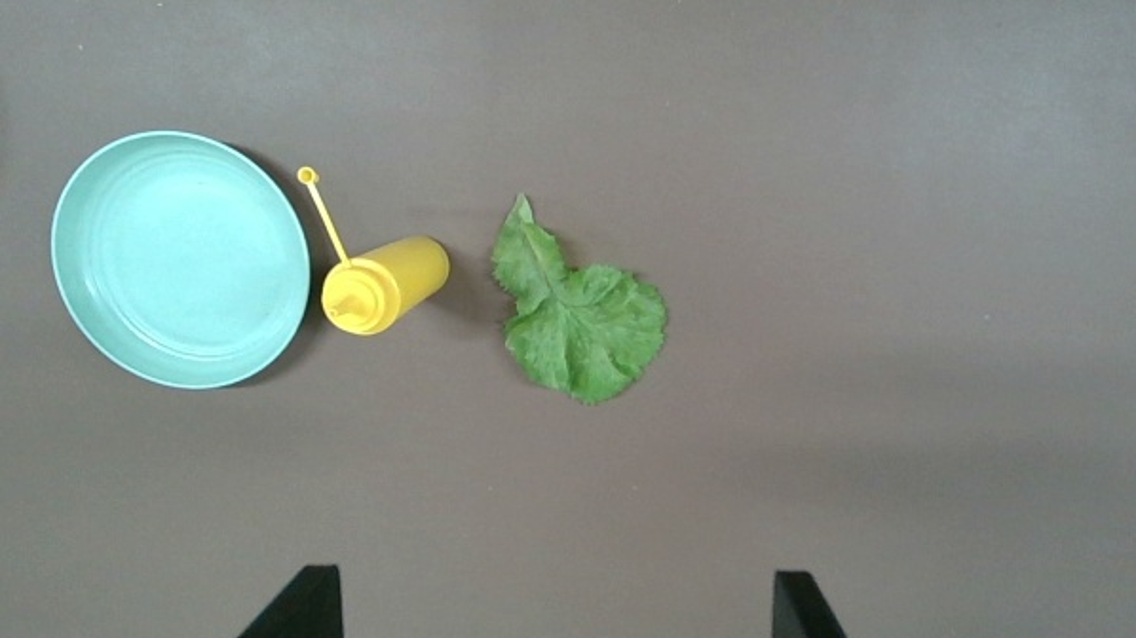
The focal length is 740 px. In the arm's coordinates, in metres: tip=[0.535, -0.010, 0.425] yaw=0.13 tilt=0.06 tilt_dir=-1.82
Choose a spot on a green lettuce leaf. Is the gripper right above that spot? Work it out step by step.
Green lettuce leaf: pixel (584, 331)
Where the gripper would land: (606, 305)
Error right in the picture ≈ -0.018 m
Error up in the picture ≈ -0.020 m
Picture right, in the arm's axes = (cos(yaw), sin(yaw)) = (cos(0.13), sin(0.13)) = (0.992, 0.130)
Picture up, in the arm's axes = (-sin(yaw), cos(yaw)) = (-0.130, 0.992)
Move = error right × picture right + error up × picture up = -0.018 × (0.992, 0.130) + (-0.020) × (-0.130, 0.992) = (-0.015, -0.022) m
New position = tip + move = (0.535, -0.010) + (-0.015, -0.022) = (0.520, -0.032) m
Length of the move = √((-0.015)² + (-0.022)²) = 0.027 m
Lined up (within 0.02 m)? 0.027 ≥ 0.02, so no
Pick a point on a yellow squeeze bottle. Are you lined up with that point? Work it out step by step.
Yellow squeeze bottle: pixel (369, 289)
Where the gripper would land: (606, 305)
Error right in the picture ≈ -0.135 m
Error up in the picture ≈ 0.032 m
Picture right, in the arm's axes = (cos(yaw), sin(yaw)) = (cos(0.13), sin(0.13)) = (0.992, 0.130)
Picture up, in the arm's axes = (-sin(yaw), cos(yaw)) = (-0.130, 0.992)
Move = error right × picture right + error up × picture up = -0.135 × (0.992, 0.130) + 0.032 × (-0.130, 0.992) = (-0.138, 0.014) m
New position = tip + move = (0.535, -0.010) + (-0.138, 0.014) = (0.397, 0.004) m
Length of the move = √((-0.138)² + 0.014²) = 0.139 m
Lined up (within 0.02 m)? 0.139 ≥ 0.02, so no
